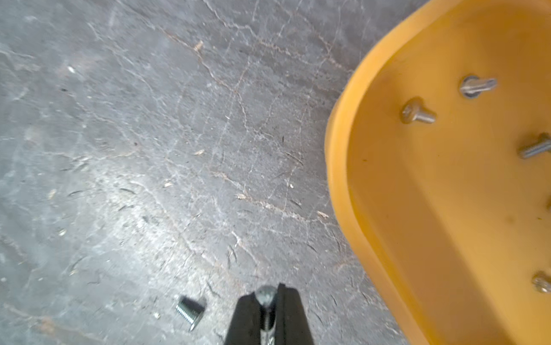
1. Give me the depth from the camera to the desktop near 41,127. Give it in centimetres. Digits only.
15.2
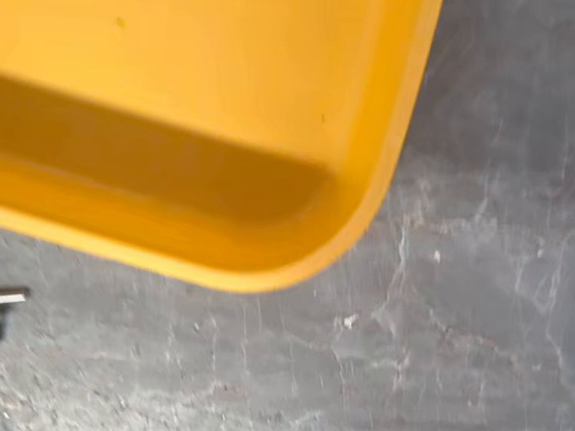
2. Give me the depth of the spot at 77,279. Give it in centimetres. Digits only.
23.7
